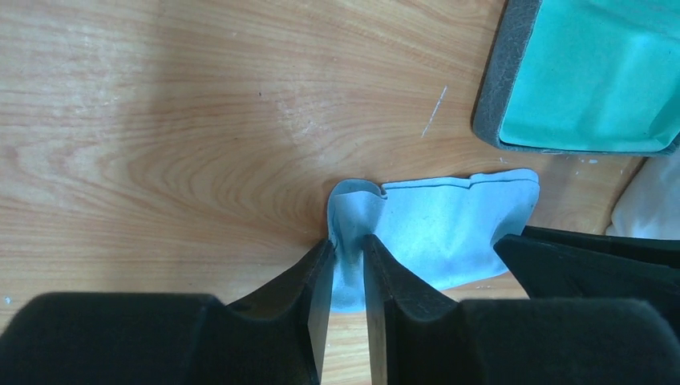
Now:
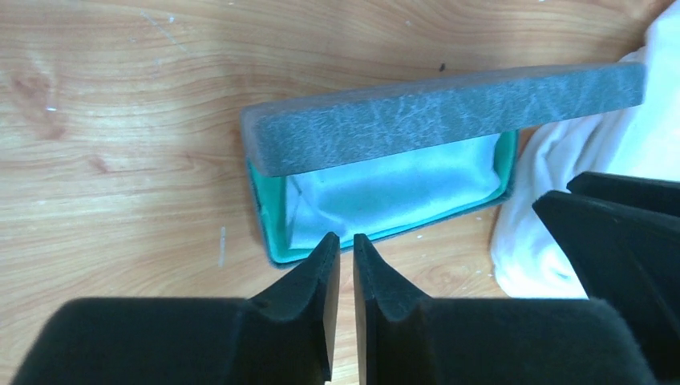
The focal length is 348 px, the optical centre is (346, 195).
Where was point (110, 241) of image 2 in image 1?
[337, 55]
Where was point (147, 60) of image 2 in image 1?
out of view
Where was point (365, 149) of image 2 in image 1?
moved
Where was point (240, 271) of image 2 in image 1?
[434, 151]
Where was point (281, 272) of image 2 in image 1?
[465, 167]
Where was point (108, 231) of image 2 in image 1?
[342, 39]
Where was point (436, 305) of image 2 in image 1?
on the gripper
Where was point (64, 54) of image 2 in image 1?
out of view
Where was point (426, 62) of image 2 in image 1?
out of view
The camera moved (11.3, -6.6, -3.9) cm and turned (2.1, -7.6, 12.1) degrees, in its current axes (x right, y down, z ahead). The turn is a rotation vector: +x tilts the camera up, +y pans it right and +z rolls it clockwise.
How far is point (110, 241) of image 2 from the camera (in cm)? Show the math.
Match in image 1: (337, 55)
Lens distortion: small
Without the rotation = (337, 55) rotated by (-2.1, 7.6, -12.1) degrees = (355, 70)
Parallax in x = 355 - 110 = 245 px
Pixels from centre = 355 - 346 = 9 px
Depth = (focal length * move right - pixels from centre * move ahead) / parallax = (348 * 11.3 - 9 * (-3.9)) / 245 = (3932.4 - (-35.1)) / 245 = 3967.5 / 245 = 16.2 cm
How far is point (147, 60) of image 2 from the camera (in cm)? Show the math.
Match in image 1: out of view, so can't triangulate
Estimated depth: about 14.3 cm
